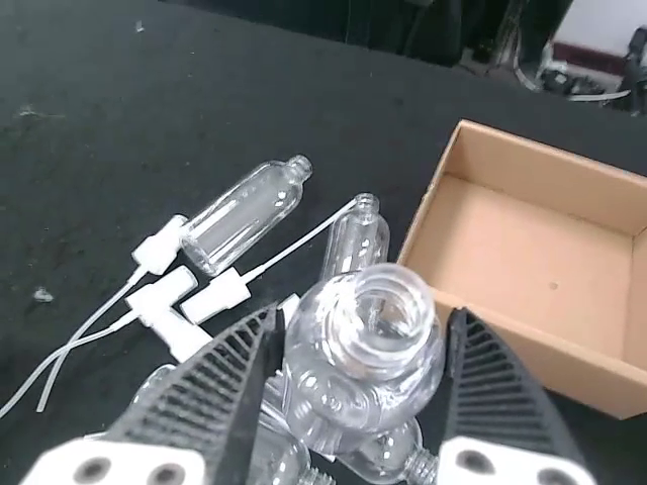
The bottle at (241,216) sits 31 cm from the camera.
The bottle at (241,216) is approximately 4 cm in width.
The longest visible dimension of the bottle at (241,216) is 12 cm.
